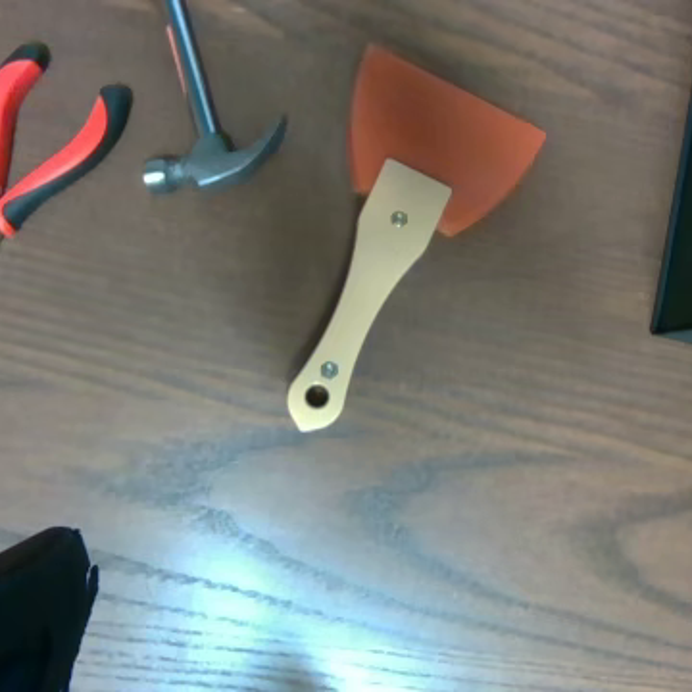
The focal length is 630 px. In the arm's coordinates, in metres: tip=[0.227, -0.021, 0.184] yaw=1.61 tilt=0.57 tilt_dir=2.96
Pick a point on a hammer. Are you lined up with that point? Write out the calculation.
Hammer: at (214, 166)
Going straight down, the gripper lands at: (335, 462)
Offset right in the image ~ -0.058 m
Offset up in the image ~ 0.131 m
Image right, in the arm's axes = (cos(yaw), sin(yaw)) = (cos(1.61), sin(1.61)) = (-0.039, 0.999)
Image up, in the arm's axes = (-sin(yaw), cos(yaw)) = (-0.999, -0.039)
Move = offset right * image right + offset up * image up = -0.058 * (-0.039, 0.999) + 0.131 * (-0.999, -0.039) = (-0.129, -0.063) m
New position = tip + move = (0.227, -0.021) + (-0.129, -0.063) = (0.098, -0.084) m
Length of the move = sqrt((-0.129)**2 + (-0.063)**2) = 0.144 m
Lined up (within 0.02 m)? 0.144 >= 0.02, so no
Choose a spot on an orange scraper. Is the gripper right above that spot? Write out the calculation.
Orange scraper: at (441, 150)
Going straight down, the gripper lands at: (335, 462)
Offset right in the image ~ 0.046 m
Offset up in the image ~ 0.147 m
Image right, in the arm's axes = (cos(yaw), sin(yaw)) = (cos(1.61), sin(1.61)) = (-0.039, 0.999)
Image up, in the arm's axes = (-sin(yaw), cos(yaw)) = (-0.999, -0.039)
Move = offset right * image right + offset up * image up = 0.046 * (-0.039, 0.999) + 0.147 * (-0.999, -0.039) = (-0.149, 0.040) m
New position = tip + move = (0.227, -0.021) + (-0.149, 0.040) = (0.078, 0.019) m
Length of the move = sqrt((-0.149)**2 + 0.040**2) = 0.154 m
Lined up (within 0.02 m)? 0.154 >= 0.02, so no
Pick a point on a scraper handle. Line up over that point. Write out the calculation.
Scraper handle: at (402, 212)
Going straight down, the gripper lands at: (335, 462)
Offset right in the image ~ 0.026 m
Offset up in the image ~ 0.114 m
Image right, in the arm's axes = (cos(yaw), sin(yaw)) = (cos(1.61), sin(1.61)) = (-0.039, 0.999)
Image up, in the arm's axes = (-sin(yaw), cos(yaw)) = (-0.999, -0.039)
Move = offset right * image right + offset up * image up = 0.026 * (-0.039, 0.999) + 0.114 * (-0.999, -0.039) = (-0.115, 0.022) m
New position = tip + move = (0.227, -0.021) + (-0.115, 0.022) = (0.112, 0.001) m
Length of the move = sqrt((-0.115)**2 + 0.022**2) = 0.117 m
Lined up to begin with (within 0.02 m)? 0.117 >= 0.02, so no
